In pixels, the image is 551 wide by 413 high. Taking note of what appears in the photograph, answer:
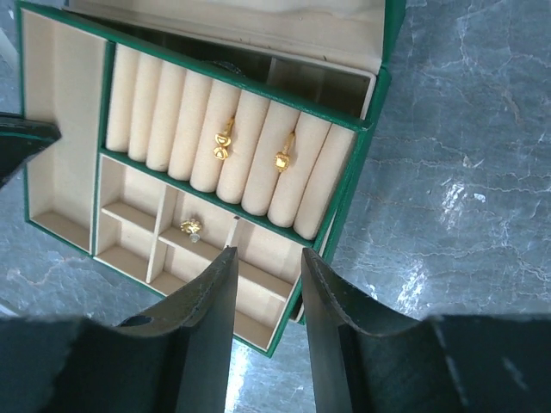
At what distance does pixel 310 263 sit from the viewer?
12.0 cm

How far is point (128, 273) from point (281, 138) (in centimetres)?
15.0

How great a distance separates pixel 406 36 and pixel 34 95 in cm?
25.0

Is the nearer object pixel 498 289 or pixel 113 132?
pixel 113 132

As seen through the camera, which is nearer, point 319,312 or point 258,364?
point 319,312

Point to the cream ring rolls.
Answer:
(185, 120)

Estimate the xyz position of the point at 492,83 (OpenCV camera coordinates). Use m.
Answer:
(0.135, -0.077, 0.207)

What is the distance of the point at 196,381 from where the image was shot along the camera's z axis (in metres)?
0.07

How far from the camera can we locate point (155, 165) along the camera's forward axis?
20.4 cm

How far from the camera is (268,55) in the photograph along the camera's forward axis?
19.6 cm

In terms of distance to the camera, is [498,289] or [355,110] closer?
[355,110]

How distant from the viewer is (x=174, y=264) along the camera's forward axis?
0.24 metres

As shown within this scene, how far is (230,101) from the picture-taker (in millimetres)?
179

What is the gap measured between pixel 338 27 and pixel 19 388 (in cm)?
18.8

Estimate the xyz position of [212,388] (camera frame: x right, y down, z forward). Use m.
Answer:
(-0.015, 0.046, 0.084)

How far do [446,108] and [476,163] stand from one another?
0.04 metres

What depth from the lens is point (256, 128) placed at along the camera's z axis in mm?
178

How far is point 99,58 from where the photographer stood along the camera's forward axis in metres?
0.20

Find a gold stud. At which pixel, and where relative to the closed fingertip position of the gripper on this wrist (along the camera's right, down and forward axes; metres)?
(190,227), offset (-0.053, -0.007, 0.072)
